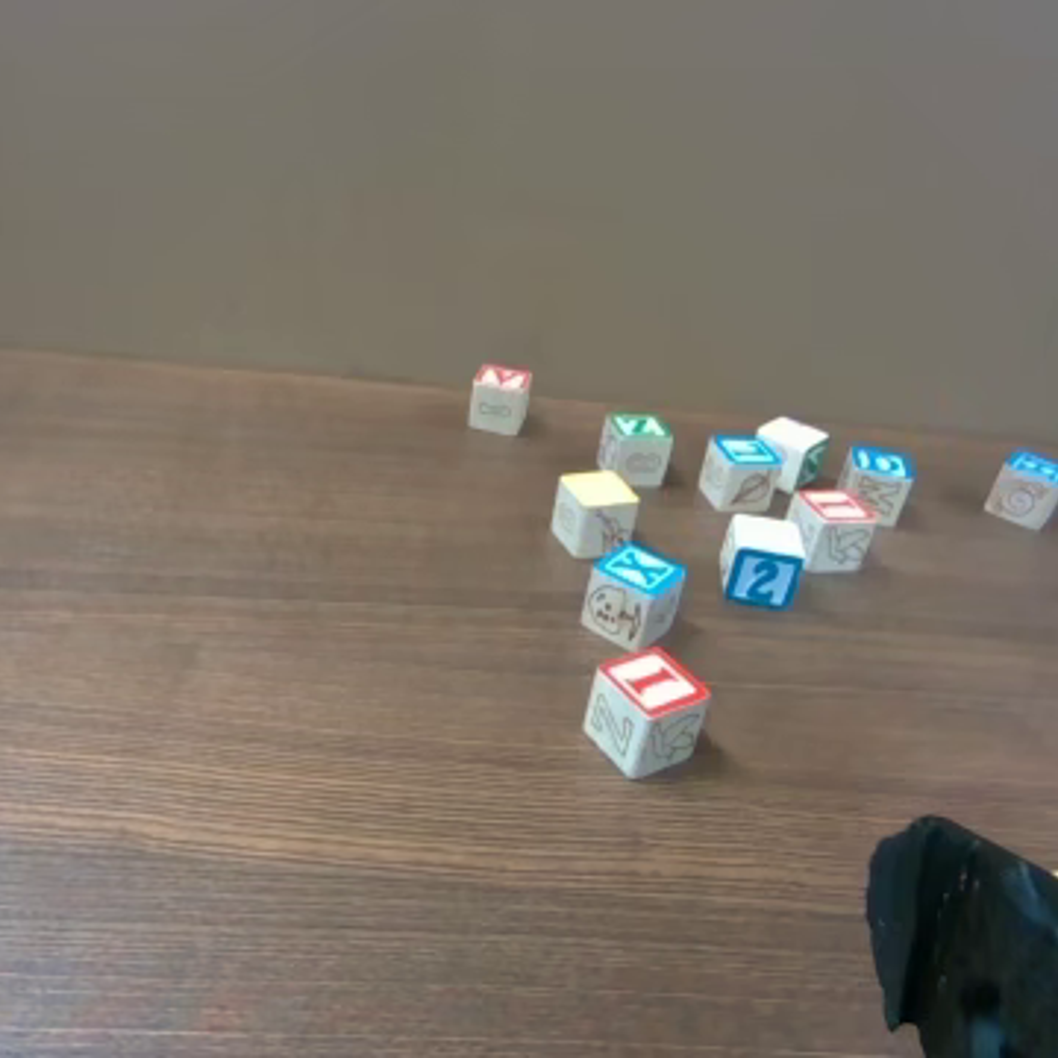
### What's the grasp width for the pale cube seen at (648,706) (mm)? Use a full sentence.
The pale cube seen at (648,706) measures 46 mm across.

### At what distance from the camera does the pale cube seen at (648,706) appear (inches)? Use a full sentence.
Looking through the camera, the pale cube seen at (648,706) is about 12.8 in away.

